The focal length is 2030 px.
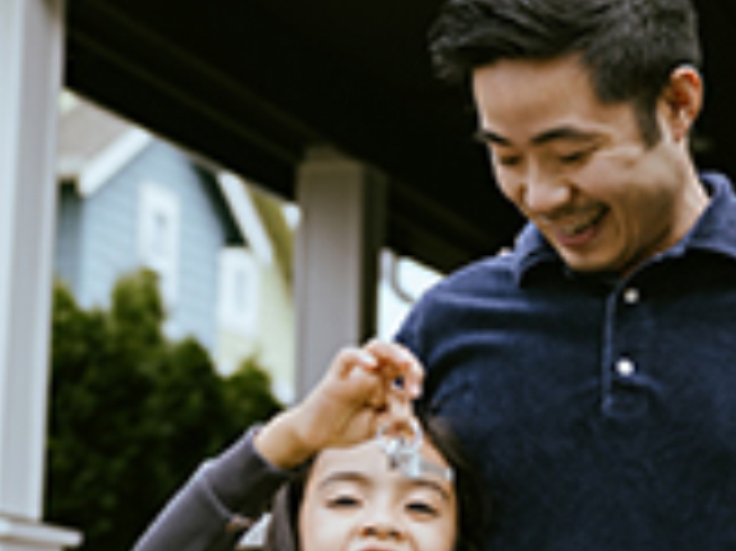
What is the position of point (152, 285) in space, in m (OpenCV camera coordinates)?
(-1.08, 0.05, 10.47)

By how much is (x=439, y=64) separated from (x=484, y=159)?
6.46 m

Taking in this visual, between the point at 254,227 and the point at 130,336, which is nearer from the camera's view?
the point at 130,336

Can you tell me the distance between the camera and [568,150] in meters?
1.78

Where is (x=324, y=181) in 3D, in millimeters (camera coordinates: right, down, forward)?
(-163, -356, 7719)

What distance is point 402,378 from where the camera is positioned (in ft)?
5.71

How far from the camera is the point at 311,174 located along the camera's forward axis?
7743 mm

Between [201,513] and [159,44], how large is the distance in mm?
4722

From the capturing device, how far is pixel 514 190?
5.96 feet

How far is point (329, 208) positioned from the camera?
7.72m

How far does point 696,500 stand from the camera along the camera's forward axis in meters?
1.77

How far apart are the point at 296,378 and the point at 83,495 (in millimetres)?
2215

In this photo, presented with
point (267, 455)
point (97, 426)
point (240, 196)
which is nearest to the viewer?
point (267, 455)

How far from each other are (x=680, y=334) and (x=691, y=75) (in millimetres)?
246

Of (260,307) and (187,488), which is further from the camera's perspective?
(260,307)

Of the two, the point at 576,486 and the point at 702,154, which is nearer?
the point at 576,486

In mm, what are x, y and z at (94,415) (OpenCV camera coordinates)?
(-1264, 648, 9651)

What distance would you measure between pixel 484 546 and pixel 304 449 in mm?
244

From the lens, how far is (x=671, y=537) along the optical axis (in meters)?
1.77

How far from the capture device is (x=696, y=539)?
176cm

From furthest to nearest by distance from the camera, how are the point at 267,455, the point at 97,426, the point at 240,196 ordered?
1. the point at 240,196
2. the point at 97,426
3. the point at 267,455

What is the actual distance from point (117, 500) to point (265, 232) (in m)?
10.5

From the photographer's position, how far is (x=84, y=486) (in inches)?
370
